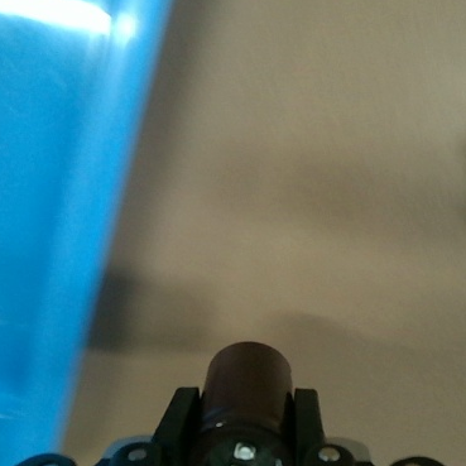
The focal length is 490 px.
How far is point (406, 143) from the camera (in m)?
0.196
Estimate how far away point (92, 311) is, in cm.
21.1
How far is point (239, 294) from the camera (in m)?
0.212
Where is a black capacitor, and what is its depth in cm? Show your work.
Position in the image: (241, 454)
Endpoints: (201, 423), (291, 423)
Apparent size = 291 - 201 = 90 px
Actual size ~ 2.5 cm
Distance = focal length * actual size / apparent size = 490 * 2.5 / 90 = 13.6 cm
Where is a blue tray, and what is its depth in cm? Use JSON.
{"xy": [14, 49], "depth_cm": 18.0}
